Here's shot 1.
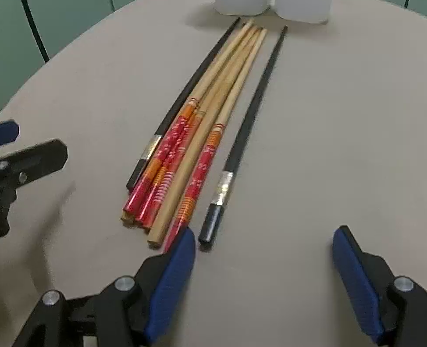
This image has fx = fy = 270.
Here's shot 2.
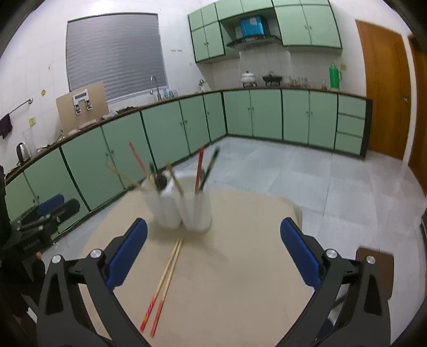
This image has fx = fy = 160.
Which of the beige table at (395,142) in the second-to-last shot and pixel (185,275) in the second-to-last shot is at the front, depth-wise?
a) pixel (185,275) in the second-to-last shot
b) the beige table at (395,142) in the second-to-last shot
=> a
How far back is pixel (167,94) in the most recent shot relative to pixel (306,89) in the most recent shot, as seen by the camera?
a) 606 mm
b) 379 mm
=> a
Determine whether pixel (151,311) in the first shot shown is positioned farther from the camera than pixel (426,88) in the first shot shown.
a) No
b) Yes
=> a
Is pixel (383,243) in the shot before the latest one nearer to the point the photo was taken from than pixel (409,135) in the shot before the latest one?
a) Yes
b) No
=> a
